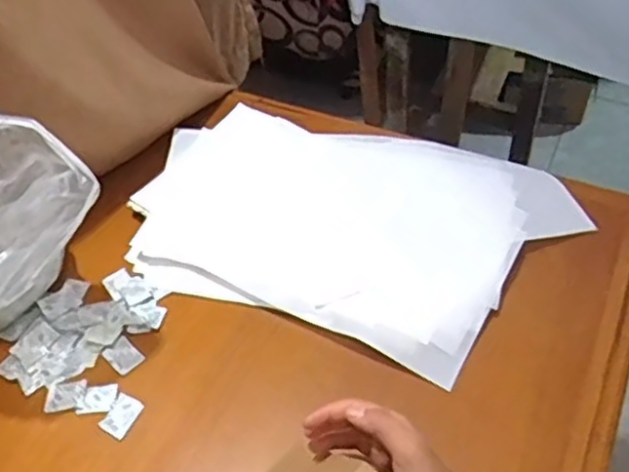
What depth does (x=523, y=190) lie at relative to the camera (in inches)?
32.16

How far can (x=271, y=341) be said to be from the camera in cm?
71.3

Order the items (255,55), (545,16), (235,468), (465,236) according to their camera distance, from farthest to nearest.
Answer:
(255,55), (545,16), (465,236), (235,468)

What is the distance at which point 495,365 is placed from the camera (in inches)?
26.63

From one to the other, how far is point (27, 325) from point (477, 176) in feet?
1.754

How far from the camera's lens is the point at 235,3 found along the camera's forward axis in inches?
42.87

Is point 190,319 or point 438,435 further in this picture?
point 190,319

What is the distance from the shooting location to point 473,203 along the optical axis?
0.793 m

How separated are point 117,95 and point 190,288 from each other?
240 mm

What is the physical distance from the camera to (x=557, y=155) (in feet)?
6.442

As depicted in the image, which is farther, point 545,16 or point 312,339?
point 545,16

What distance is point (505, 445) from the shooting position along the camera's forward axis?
2.077 ft

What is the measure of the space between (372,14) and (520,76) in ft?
2.492

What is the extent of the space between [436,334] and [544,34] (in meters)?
0.600

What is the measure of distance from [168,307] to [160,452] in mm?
162

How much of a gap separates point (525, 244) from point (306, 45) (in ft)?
4.394

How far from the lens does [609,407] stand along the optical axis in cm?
65.3

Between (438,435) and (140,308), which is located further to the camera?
(140,308)

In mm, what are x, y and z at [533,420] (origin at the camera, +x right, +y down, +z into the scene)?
(204, 172, 642)

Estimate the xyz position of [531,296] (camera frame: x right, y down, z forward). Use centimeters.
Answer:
(22.5, 6.3, 71.5)

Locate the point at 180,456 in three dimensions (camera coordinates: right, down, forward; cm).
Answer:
(-12.6, 20.8, 64.9)

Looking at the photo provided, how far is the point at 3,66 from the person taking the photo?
2.133 feet

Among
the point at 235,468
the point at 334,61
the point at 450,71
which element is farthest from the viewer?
the point at 334,61
